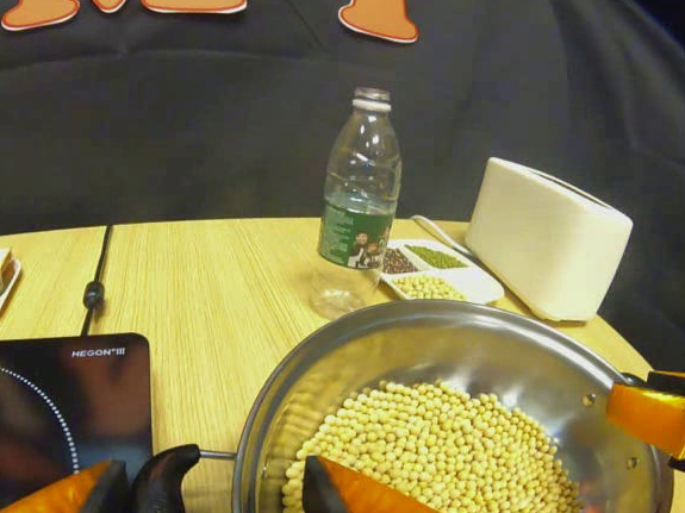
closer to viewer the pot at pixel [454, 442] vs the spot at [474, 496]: spot at [474, 496]
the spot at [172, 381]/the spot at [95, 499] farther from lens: spot at [172, 381]
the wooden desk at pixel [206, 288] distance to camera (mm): 378
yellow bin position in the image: no yellow bin visible
